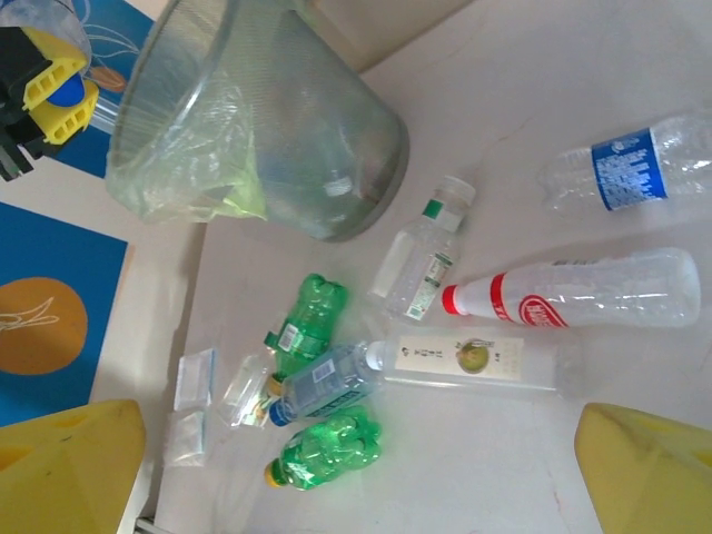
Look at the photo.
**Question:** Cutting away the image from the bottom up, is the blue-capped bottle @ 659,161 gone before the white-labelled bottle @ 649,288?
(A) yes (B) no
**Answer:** B

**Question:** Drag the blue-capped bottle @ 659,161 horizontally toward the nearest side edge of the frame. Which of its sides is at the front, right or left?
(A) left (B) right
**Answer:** B

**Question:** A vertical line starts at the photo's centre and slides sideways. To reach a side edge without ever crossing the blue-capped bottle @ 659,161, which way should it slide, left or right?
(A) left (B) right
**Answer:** A

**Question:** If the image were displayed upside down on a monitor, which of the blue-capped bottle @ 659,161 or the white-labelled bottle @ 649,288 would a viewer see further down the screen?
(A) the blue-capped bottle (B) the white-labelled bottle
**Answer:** A

